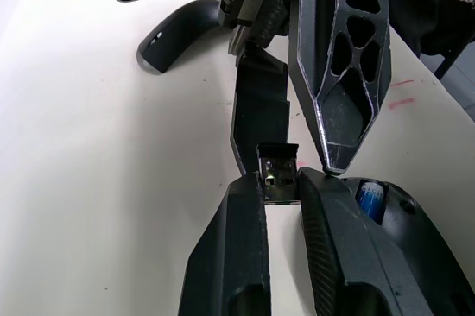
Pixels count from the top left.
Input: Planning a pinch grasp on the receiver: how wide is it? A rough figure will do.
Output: 1 centimeter.
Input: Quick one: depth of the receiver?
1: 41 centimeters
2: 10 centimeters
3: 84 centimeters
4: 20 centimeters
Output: 2
